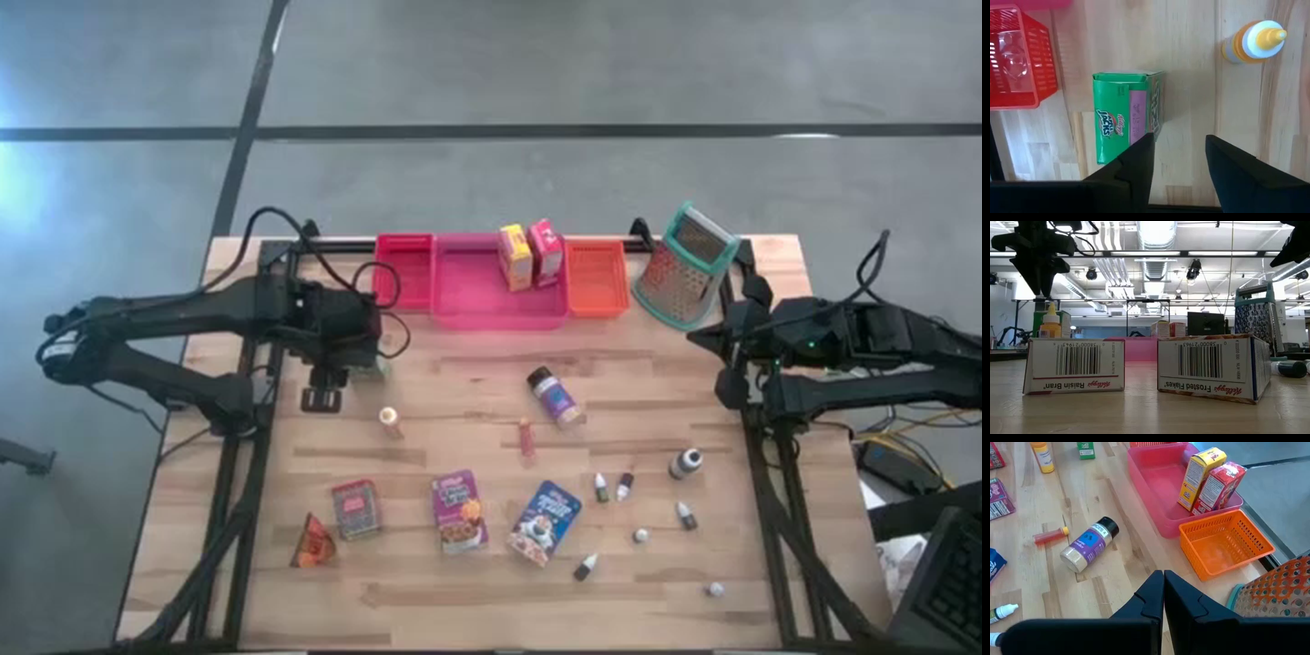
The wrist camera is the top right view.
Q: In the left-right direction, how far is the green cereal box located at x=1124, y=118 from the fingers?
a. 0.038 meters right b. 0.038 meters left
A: b
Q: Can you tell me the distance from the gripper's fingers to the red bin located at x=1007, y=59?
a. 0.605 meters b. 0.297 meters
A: b
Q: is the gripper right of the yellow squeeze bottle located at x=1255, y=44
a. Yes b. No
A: b
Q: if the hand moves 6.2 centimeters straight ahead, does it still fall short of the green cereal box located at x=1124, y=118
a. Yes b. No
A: b
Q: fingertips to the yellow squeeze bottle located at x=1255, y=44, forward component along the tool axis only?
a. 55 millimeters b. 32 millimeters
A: a
